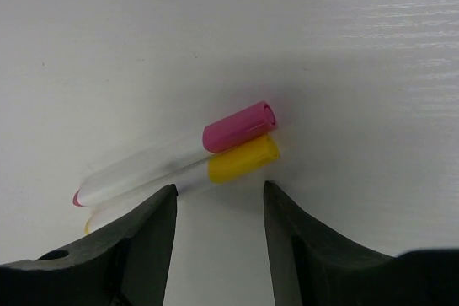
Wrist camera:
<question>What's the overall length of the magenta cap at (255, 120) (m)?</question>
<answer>Approximately 0.031 meters.</answer>
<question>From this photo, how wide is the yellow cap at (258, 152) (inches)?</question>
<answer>It's about 0.4 inches across.</answer>
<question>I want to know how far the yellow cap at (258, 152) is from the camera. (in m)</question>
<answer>Looks like 0.131 meters.</answer>
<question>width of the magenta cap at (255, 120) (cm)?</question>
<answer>1.2 centimeters, roughly.</answer>
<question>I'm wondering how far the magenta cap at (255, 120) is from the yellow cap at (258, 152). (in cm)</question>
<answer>approx 1.2 centimeters</answer>
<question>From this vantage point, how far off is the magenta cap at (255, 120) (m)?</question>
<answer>The magenta cap at (255, 120) sits about 0.131 meters away.</answer>
